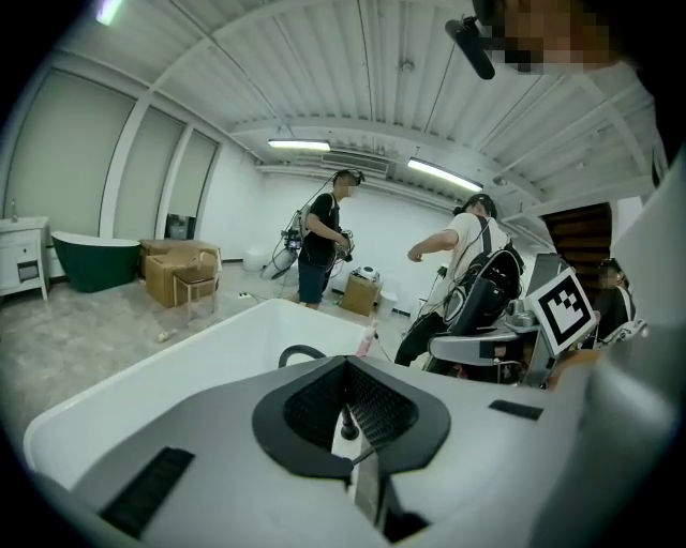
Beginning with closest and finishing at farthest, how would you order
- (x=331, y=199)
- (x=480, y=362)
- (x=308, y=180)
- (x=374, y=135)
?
(x=480, y=362) → (x=331, y=199) → (x=374, y=135) → (x=308, y=180)

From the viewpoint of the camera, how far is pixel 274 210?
13.379ft

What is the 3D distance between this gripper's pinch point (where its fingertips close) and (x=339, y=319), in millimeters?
1093

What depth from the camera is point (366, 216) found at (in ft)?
11.96

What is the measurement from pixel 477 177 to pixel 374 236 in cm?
241.2

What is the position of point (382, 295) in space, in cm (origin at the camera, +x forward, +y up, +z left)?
(332.0, -45.1, -81.0)

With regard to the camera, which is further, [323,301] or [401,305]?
[401,305]

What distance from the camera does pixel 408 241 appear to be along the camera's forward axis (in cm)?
354.2

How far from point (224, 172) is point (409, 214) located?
4.39 metres

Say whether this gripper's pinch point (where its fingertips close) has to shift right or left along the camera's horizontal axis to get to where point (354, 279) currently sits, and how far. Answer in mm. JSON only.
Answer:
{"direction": "right", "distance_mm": 198}

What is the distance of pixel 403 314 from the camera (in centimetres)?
375.9

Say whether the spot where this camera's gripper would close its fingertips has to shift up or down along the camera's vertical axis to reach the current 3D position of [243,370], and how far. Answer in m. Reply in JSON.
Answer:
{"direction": "down", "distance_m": 0.559}

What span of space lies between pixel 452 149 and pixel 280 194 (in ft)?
13.15

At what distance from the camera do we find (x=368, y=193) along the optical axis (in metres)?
3.56

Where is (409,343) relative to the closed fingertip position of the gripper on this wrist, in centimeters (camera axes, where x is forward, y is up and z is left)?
(91.5, -42.0, -45.1)

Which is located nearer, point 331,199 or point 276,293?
point 331,199

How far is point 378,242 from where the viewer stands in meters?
3.67

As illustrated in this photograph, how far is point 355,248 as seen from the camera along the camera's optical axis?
12.461ft

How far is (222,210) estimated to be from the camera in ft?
10.45

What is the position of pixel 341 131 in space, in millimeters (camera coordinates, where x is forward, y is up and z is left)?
(2062, 2260, 30)

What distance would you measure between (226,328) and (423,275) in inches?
149.69

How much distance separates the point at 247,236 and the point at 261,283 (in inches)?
72.37

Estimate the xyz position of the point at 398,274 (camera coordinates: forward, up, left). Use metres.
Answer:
(3.689, -0.002, -1.284)

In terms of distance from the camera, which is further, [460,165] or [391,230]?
[391,230]

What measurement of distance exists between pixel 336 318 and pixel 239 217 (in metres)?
4.13

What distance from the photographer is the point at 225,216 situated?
10.949ft

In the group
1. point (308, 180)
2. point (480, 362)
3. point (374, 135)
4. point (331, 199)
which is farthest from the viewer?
point (308, 180)
